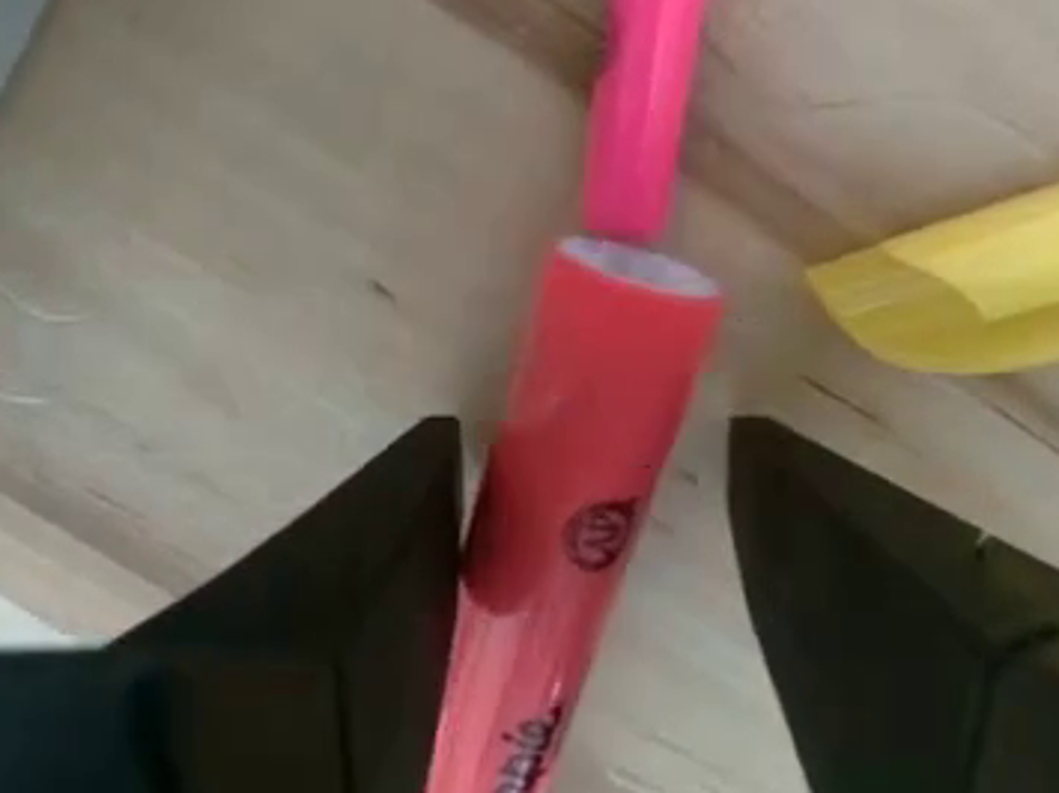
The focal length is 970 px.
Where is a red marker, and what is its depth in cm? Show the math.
Location: (630, 305)
Endpoints: (474, 519), (626, 564)
Span in the image = √((626 − 474)² + (564 − 519)²) = 159 px
Physical span ≈ 1.6 cm
Distance = focal length × physical span ÷ span in the image = 970 × 1.6 ÷ 159 = 9.8 cm
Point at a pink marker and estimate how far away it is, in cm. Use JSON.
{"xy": [642, 90], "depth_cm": 9.4}
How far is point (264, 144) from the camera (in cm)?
10.4
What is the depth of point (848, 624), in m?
0.077
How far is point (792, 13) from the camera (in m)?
0.097
